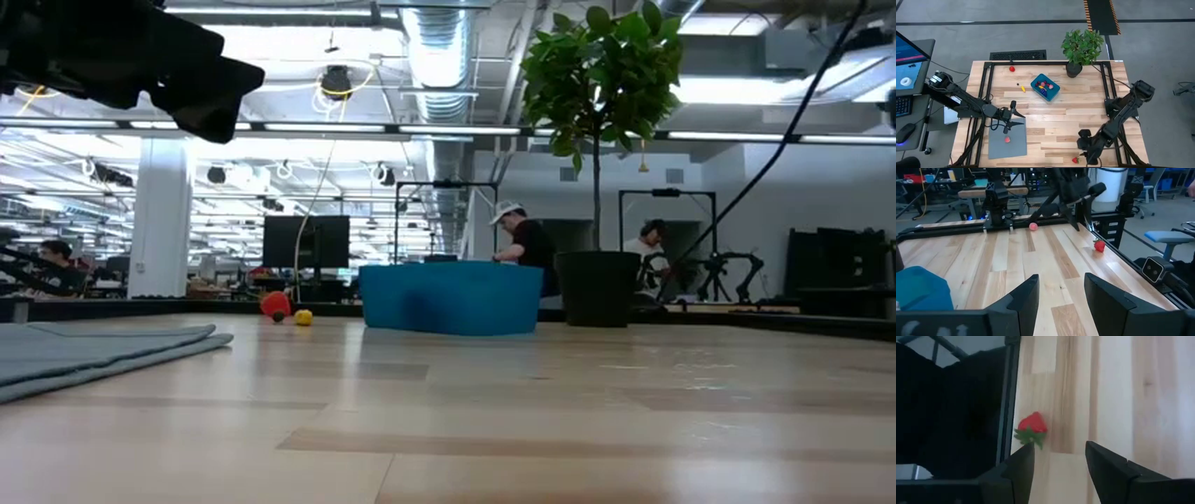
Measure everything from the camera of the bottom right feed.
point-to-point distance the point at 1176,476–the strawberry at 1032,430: 5.6 inches.
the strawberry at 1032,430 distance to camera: 6.2 inches.
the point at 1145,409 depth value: 6.0 inches.
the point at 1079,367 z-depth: 7.1 inches.
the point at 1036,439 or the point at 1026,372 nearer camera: The point at 1036,439.
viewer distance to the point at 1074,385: 7.1 inches.
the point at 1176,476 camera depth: 5.4 inches.
